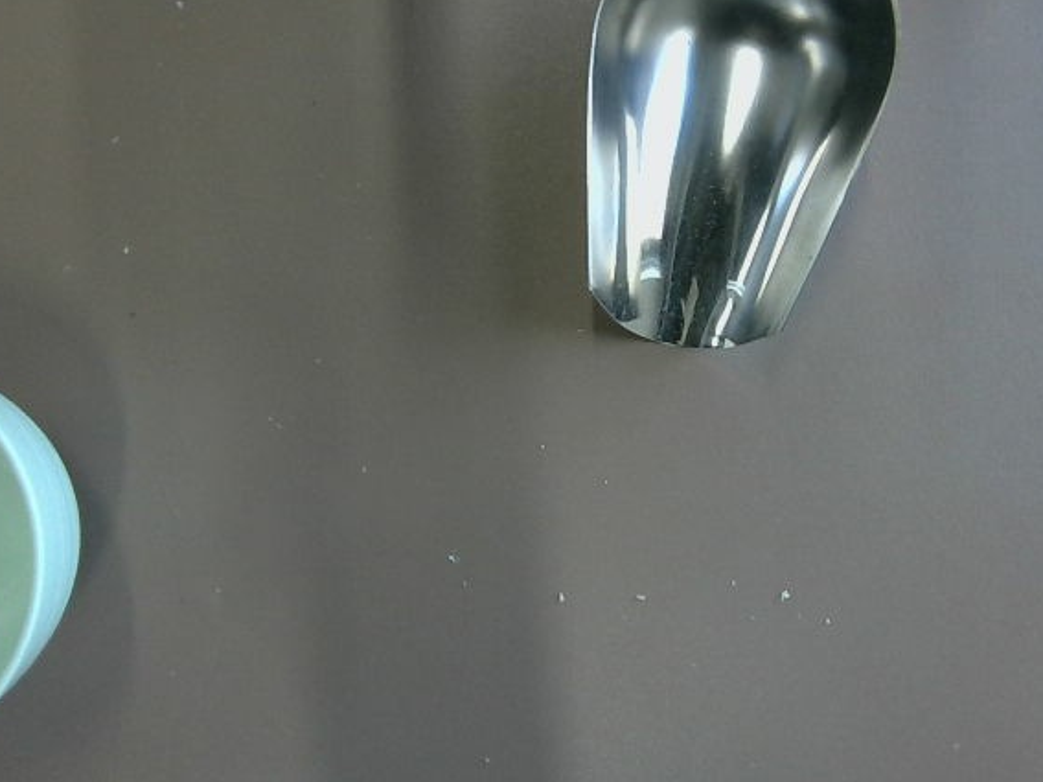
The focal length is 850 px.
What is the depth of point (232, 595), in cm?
32.1
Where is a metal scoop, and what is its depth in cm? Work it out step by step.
Pixel: (744, 43)
Opposite edges: (589, 124), (874, 124)
Span in the image = 874 - 589 = 285 px
Physical span ≈ 9.4 cm
Depth = focal length · physical span / span in the image = 850 · 9.4 / 285 = 28.0 cm
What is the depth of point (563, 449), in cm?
31.5
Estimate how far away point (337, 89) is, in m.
0.321
